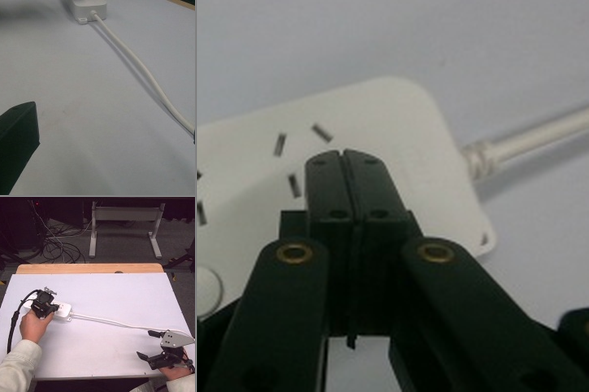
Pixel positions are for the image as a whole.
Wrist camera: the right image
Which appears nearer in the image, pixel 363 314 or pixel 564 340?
pixel 564 340

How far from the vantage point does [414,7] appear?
197 mm

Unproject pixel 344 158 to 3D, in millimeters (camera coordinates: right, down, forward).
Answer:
(-13, -10, 112)

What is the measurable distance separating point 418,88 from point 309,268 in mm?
92

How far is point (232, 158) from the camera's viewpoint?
4.95 inches

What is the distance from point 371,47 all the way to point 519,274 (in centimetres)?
11.0

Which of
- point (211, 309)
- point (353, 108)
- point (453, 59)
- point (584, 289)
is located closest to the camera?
point (211, 309)

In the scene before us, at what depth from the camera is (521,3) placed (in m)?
0.207

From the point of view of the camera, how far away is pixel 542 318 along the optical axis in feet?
0.536

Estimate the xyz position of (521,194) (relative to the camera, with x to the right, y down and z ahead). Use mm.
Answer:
(48, -1, 177)

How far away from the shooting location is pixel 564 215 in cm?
17.7

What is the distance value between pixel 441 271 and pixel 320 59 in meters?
0.133

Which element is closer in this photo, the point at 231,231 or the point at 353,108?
the point at 231,231

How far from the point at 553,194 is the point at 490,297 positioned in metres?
0.120

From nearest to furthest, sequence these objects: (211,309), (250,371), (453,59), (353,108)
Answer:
(250,371) < (211,309) < (353,108) < (453,59)

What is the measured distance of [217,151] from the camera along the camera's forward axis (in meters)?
0.125

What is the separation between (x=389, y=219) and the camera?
84 mm

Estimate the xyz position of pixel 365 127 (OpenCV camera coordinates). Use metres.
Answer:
(-0.009, -0.022, 0.139)

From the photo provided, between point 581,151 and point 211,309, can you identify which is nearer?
point 211,309

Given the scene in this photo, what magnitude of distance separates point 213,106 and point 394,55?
80mm

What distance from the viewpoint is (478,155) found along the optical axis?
0.154m

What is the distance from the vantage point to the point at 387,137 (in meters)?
0.139

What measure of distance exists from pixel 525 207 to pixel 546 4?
0.323 ft
